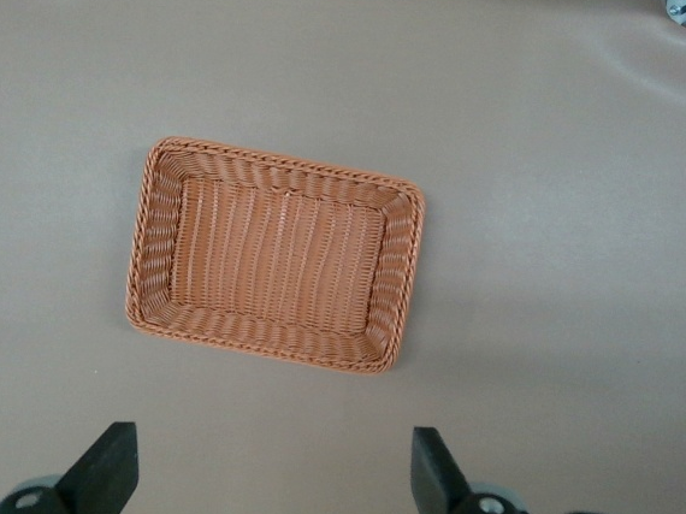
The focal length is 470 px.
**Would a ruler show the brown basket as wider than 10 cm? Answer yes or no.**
yes

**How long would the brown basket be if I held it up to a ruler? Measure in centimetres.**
34.3 cm

